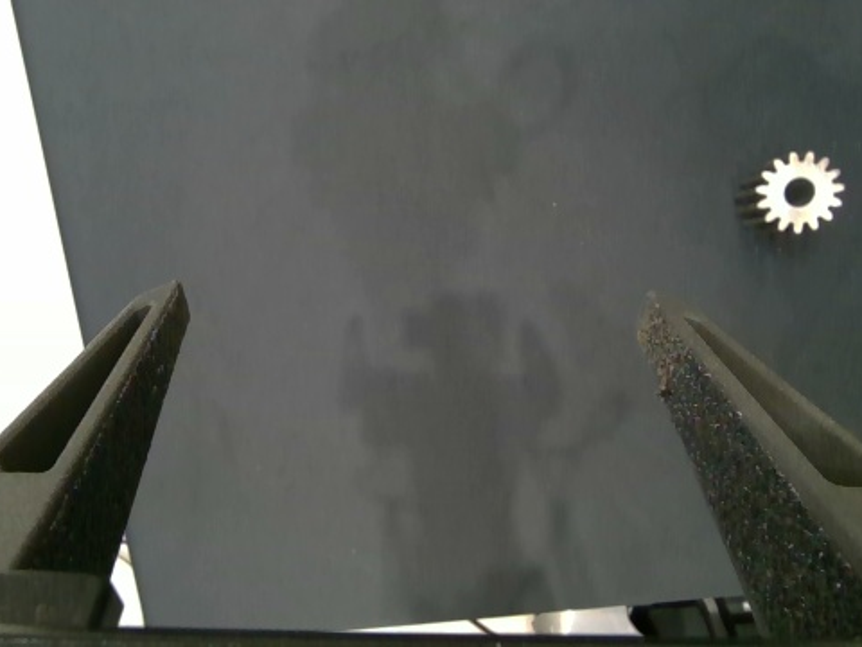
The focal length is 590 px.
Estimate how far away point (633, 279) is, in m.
0.34
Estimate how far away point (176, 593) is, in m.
0.40
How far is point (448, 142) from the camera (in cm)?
35.1
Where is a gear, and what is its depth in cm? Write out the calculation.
Pixel: (798, 189)
Edge pixels: (756, 192), (841, 192)
Size in pixels = 841 - 756 = 85 px
Actual size ~ 4.3 cm
Depth = focal length * actual size / size in pixels = 590 * 4.3 / 85 = 29.8 cm
